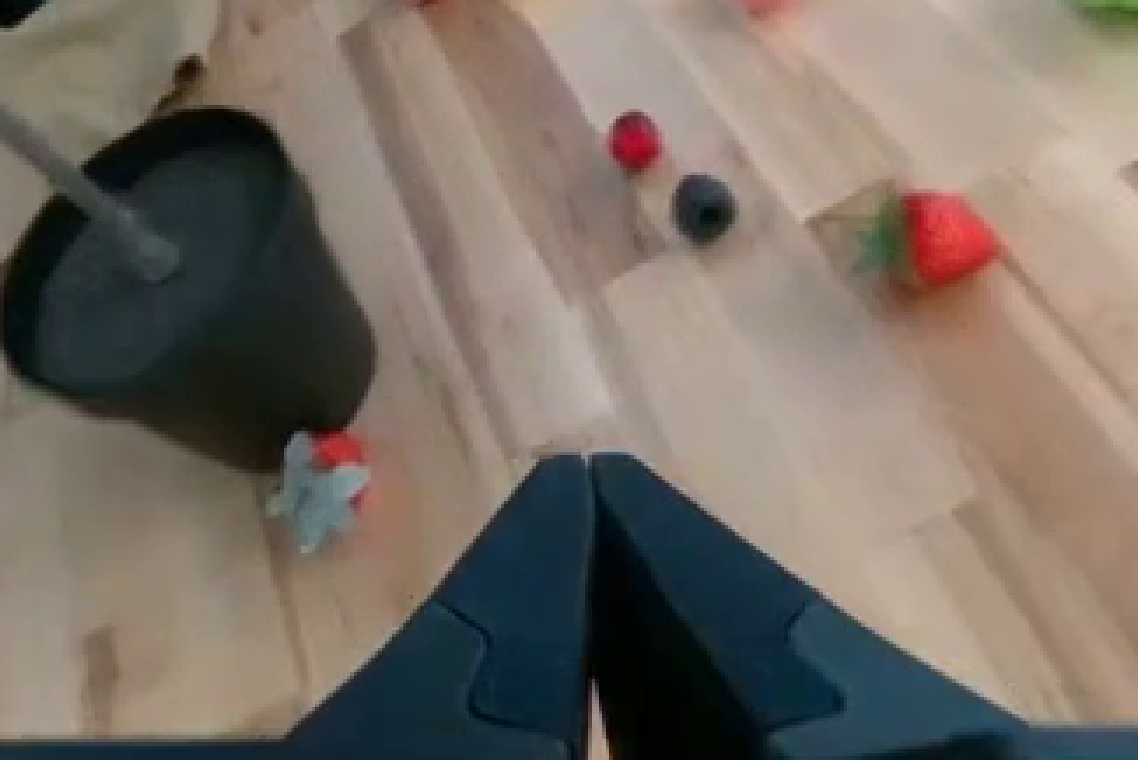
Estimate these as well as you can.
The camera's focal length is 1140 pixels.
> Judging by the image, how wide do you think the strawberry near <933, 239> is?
3.4 cm
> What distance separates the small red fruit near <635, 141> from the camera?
43.8 cm
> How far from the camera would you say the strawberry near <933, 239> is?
34.6 cm
